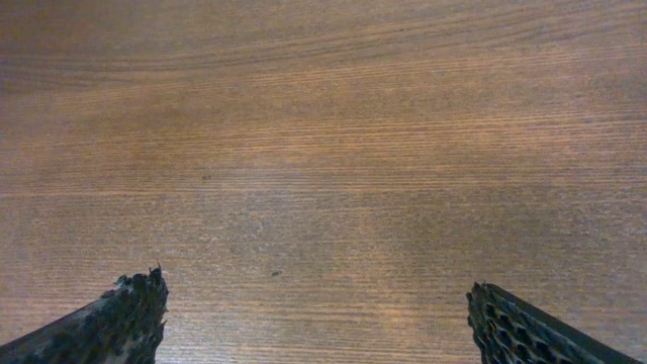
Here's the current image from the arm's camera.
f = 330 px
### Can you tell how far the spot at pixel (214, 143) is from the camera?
~230 mm

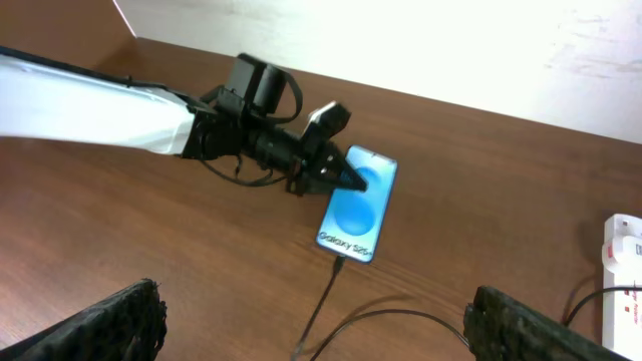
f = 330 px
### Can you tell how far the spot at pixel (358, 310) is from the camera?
~448 mm

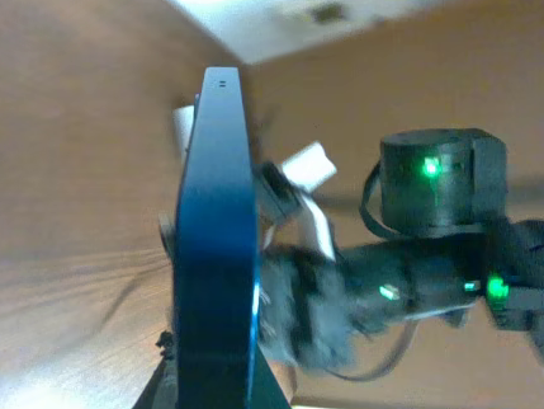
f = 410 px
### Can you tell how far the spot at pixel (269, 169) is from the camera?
~267 mm

